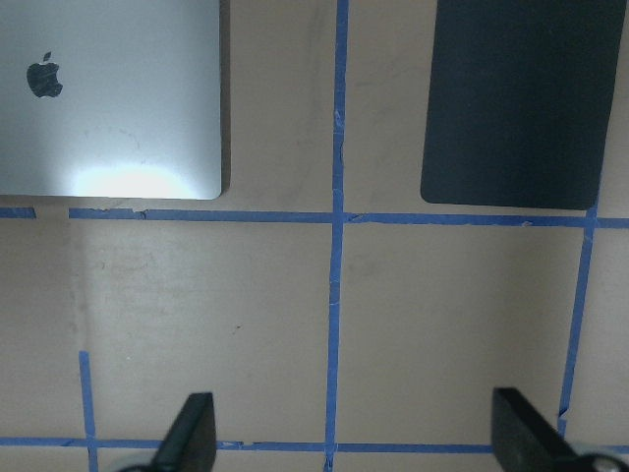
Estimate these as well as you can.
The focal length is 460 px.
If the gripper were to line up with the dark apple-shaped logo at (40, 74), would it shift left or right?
left
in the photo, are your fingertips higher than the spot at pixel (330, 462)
yes
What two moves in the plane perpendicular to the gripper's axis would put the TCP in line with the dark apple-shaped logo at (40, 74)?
25.2 centimeters to the left, 17.1 centimeters up
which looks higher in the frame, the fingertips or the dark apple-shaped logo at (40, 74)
the dark apple-shaped logo at (40, 74)
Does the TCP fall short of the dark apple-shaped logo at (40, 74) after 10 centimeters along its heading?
yes
